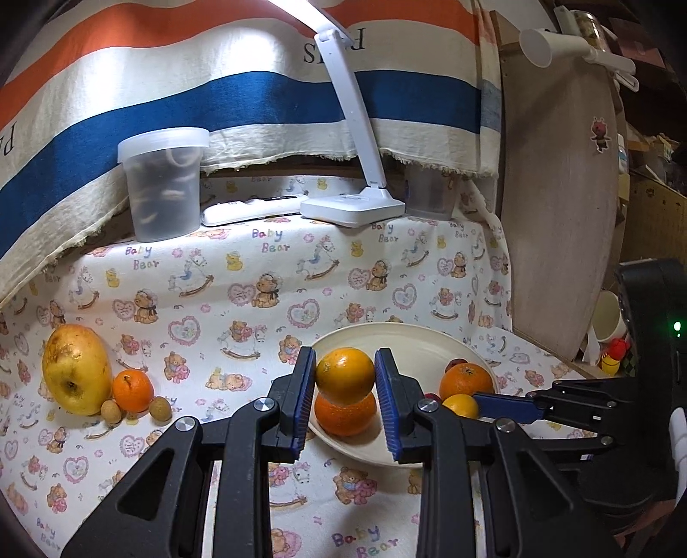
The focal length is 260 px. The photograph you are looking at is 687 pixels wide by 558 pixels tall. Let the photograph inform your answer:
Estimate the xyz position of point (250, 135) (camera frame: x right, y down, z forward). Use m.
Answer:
(-0.097, -0.160, 0.234)

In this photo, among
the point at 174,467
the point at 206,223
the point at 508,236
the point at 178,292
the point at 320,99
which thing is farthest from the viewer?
the point at 508,236

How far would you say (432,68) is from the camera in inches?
8.26

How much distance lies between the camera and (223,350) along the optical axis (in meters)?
0.255

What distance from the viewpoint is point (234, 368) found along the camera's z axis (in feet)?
0.836

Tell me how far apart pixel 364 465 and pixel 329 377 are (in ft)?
0.353

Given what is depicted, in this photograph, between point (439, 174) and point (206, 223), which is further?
point (439, 174)

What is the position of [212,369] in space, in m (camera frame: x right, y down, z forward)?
(-0.138, 0.089, 0.246)

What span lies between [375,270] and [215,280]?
0.178 m

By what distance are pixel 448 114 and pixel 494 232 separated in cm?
20.3

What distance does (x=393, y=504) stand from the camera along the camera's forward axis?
5.23 inches

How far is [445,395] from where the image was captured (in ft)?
0.668

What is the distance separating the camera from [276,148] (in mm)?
273

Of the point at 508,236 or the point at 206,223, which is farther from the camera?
the point at 508,236

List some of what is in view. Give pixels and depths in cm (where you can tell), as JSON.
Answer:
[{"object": "wooden board", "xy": [558, 215], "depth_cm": 27.0}, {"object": "small tangerine", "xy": [132, 389], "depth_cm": 17.0}, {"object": "lidded plastic tub", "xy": [163, 185], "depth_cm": 19.4}, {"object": "yellow apple", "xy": [76, 374]}, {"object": "cream plate", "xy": [412, 339], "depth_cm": 30.5}]

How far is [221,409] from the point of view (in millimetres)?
208

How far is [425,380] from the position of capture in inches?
9.87

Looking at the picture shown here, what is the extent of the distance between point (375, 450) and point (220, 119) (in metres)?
0.349
